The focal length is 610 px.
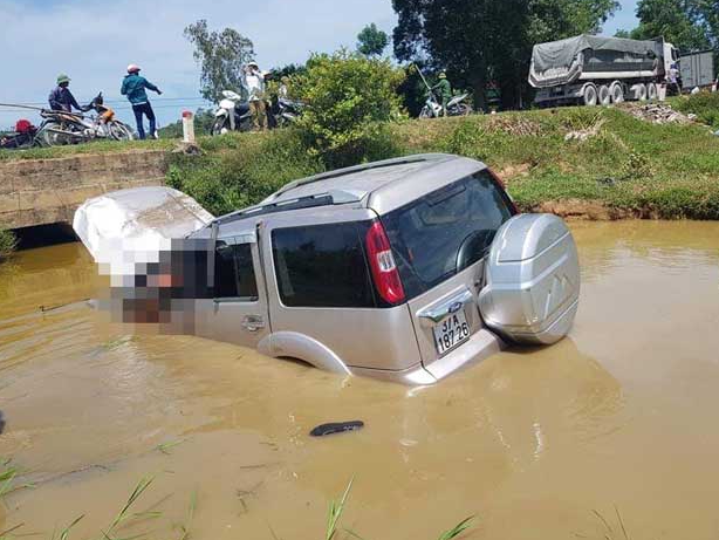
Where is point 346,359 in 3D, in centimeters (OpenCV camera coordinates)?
(-9, 57, 389)

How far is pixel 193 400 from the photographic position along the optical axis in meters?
4.39

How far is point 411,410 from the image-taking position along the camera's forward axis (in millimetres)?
3665

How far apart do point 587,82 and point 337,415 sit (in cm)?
2142

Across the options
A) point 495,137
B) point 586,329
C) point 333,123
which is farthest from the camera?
point 495,137

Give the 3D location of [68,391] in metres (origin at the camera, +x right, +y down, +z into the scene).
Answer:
(-2.32, 0.97, 4.86)

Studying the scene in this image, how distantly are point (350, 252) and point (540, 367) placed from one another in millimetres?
1513

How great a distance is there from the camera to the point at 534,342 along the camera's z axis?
13.4ft

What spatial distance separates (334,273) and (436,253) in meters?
0.65

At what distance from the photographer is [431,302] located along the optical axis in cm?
367

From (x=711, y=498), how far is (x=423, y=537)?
4.16 feet

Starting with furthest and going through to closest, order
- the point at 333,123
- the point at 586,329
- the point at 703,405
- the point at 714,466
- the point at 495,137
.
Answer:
the point at 495,137, the point at 333,123, the point at 586,329, the point at 703,405, the point at 714,466

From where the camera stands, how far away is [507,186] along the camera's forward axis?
488 inches

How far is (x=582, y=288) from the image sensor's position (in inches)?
247

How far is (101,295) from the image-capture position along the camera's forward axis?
6383 millimetres

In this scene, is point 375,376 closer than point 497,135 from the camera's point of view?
Yes

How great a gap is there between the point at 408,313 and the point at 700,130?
17.3 m

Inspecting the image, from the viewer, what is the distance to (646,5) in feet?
175

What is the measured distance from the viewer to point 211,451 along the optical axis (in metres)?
3.60

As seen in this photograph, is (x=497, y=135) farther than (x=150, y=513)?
Yes

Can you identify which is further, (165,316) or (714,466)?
(165,316)

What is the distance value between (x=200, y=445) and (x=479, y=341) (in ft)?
6.09

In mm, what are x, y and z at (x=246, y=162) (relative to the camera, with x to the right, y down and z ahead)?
(-2389, -2277, 12881)
